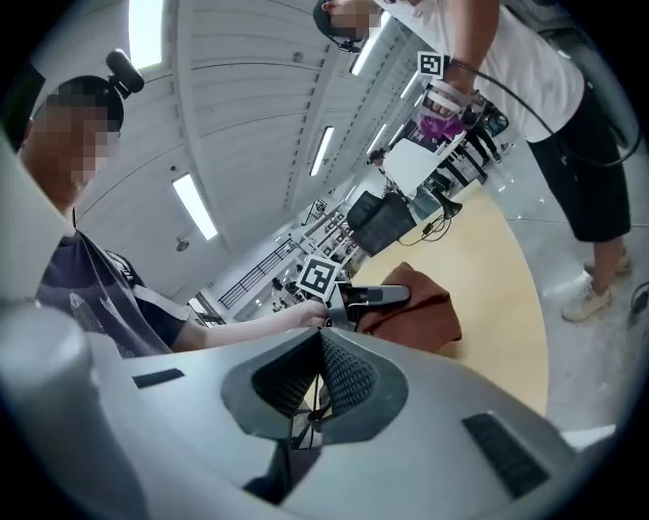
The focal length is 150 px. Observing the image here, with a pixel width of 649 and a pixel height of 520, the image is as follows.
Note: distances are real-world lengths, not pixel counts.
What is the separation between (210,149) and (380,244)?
2.245 m

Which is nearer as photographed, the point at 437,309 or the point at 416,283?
the point at 437,309

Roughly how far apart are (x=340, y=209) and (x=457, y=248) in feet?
14.259

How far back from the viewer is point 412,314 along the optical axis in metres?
0.210

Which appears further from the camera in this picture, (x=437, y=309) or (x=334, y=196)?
(x=334, y=196)

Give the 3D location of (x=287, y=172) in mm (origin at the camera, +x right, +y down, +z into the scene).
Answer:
(-808, -1923, 3166)

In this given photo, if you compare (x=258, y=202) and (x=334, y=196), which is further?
(x=334, y=196)

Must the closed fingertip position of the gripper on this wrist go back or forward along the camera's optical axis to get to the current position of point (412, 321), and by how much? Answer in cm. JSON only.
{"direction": "forward", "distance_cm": 9.8}

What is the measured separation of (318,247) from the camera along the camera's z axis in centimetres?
397.9

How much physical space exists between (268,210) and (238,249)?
129.4 cm

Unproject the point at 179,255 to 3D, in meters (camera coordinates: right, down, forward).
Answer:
(-2.586, -0.028, 2.170)

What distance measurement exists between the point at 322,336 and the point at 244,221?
3.722 m

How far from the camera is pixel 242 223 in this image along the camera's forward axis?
3222 mm

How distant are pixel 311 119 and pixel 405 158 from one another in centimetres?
270.5

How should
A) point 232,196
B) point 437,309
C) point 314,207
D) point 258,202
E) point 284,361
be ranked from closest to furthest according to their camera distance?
point 284,361 → point 437,309 → point 232,196 → point 258,202 → point 314,207

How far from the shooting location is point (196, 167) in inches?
52.24

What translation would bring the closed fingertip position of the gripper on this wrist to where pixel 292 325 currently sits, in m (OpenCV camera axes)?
(-0.050, 0.075, 0.163)

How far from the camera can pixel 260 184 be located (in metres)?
2.757

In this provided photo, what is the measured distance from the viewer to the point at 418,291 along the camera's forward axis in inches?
8.75

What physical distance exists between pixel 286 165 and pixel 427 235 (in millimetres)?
3227

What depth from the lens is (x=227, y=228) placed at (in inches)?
112.91

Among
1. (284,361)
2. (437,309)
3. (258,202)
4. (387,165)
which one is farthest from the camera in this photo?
(258,202)

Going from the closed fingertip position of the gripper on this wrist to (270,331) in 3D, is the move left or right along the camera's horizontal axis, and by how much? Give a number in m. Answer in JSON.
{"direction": "left", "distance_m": 0.096}

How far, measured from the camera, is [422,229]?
735 mm

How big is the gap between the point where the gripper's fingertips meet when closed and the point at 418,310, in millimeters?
187

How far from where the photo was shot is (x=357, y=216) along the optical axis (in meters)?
1.199

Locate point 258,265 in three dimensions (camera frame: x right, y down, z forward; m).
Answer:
(-1.785, 0.235, 4.007)
